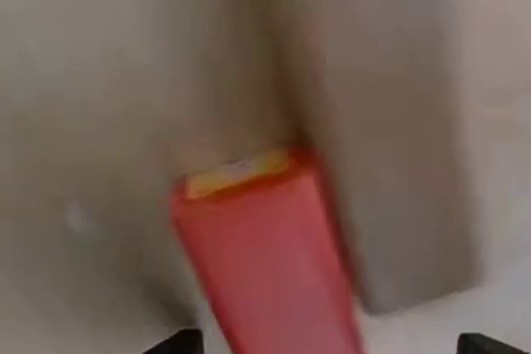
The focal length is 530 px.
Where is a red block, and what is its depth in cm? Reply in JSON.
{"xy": [249, 212], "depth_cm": 8.6}
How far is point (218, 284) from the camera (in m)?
0.092
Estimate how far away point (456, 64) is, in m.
0.090
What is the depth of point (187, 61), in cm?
8.4
